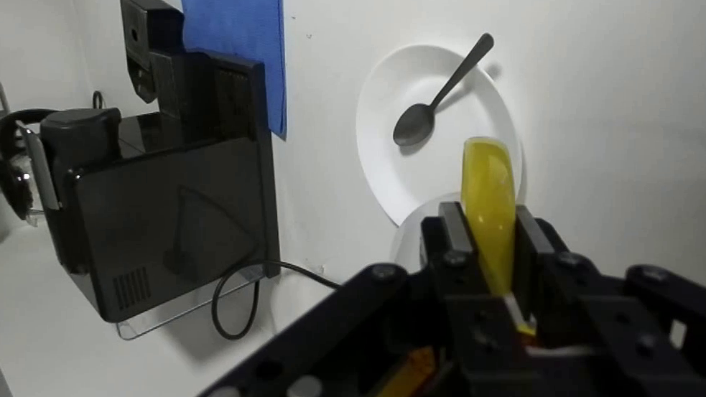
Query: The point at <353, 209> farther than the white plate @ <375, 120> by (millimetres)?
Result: ~89mm
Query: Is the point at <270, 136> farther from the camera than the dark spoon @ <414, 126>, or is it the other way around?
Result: the point at <270, 136>
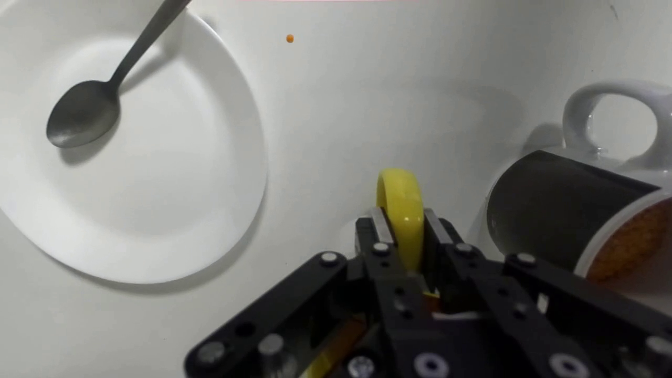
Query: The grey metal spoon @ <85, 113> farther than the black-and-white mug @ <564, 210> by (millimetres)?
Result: ~50mm
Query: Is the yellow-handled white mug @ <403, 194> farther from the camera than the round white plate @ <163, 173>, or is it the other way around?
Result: the round white plate
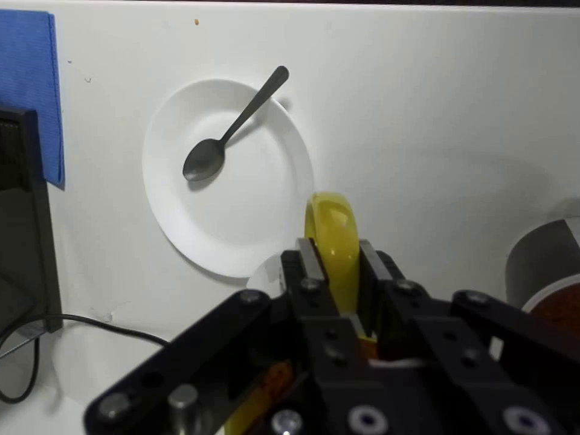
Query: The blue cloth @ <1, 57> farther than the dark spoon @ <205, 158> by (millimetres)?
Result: ~90mm
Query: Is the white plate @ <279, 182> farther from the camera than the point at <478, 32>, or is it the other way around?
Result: the white plate @ <279, 182>
